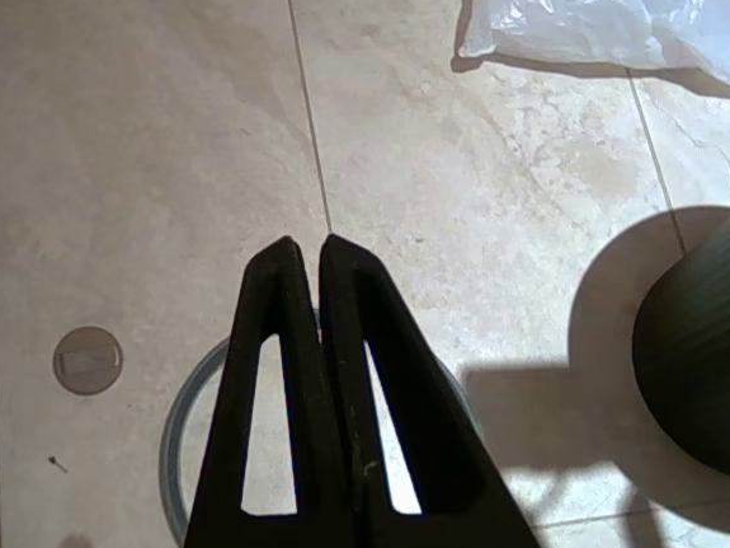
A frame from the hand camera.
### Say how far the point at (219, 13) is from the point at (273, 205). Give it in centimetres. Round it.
About 21 cm, straight-line.

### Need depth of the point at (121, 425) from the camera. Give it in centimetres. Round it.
Maybe 66 cm.

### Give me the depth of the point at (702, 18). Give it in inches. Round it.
Roughly 31 in.

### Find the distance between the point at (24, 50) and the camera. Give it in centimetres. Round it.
The depth is 76 cm.

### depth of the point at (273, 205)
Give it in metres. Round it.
Approximately 0.75 m.

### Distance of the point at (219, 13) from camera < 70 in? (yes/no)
yes

